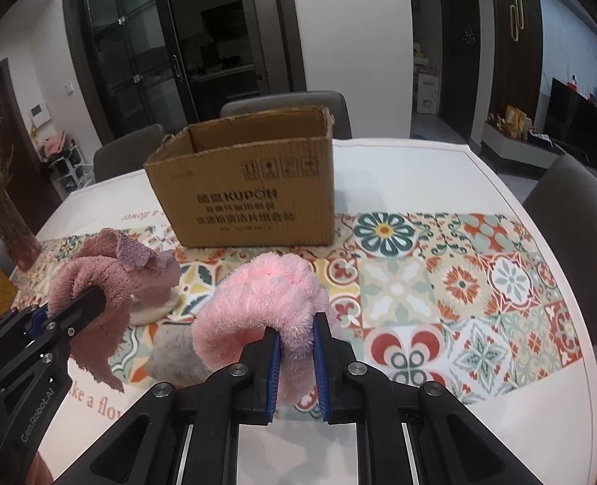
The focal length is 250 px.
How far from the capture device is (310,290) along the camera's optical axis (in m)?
0.12

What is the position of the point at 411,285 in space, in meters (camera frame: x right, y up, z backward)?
(0.138, -0.052, -0.283)

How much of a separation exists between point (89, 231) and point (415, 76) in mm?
3702

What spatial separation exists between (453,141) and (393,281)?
2.78 m

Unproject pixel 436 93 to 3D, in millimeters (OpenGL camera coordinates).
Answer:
(1899, 2085, -2650)

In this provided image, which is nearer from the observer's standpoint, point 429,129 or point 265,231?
point 265,231

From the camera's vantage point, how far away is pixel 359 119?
131.4 cm

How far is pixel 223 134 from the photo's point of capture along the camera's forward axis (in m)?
0.38

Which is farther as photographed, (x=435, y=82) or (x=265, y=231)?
(x=435, y=82)

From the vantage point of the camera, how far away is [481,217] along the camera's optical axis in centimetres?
35.2

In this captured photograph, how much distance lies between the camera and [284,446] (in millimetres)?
175

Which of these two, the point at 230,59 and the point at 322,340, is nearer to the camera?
the point at 322,340

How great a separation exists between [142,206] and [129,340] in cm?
35.1

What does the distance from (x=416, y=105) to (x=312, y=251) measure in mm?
3571

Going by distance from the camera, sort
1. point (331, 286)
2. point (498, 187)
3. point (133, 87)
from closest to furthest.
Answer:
point (331, 286), point (498, 187), point (133, 87)

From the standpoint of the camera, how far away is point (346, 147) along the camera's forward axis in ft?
1.85

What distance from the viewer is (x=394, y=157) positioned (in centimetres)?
51.6

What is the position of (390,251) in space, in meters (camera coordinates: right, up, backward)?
(0.124, -0.011, -0.326)

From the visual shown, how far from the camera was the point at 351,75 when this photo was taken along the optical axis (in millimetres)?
1126

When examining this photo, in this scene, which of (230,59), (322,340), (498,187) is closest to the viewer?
(322,340)

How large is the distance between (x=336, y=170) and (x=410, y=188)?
5.90 inches

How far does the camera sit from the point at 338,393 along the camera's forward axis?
7.1 centimetres

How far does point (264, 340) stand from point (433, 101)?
3841 millimetres
